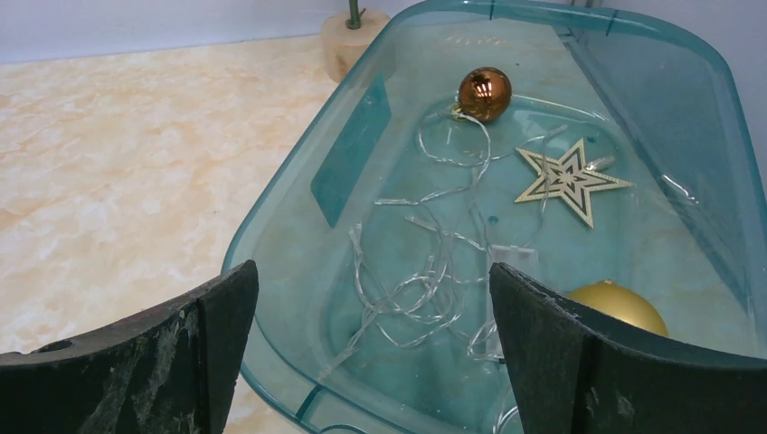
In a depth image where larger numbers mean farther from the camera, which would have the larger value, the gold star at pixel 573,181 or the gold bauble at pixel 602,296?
the gold star
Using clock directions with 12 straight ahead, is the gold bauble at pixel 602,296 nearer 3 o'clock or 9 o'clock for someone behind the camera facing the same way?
3 o'clock
